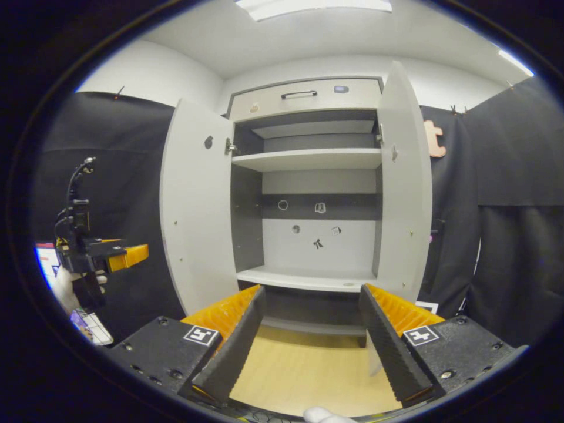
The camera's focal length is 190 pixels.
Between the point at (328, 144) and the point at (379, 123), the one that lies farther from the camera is the point at (328, 144).
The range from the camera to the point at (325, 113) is 49.1 centimetres.
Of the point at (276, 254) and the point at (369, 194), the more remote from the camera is the point at (276, 254).
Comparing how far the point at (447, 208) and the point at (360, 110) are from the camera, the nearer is the point at (360, 110).
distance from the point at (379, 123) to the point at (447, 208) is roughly 77.5 centimetres
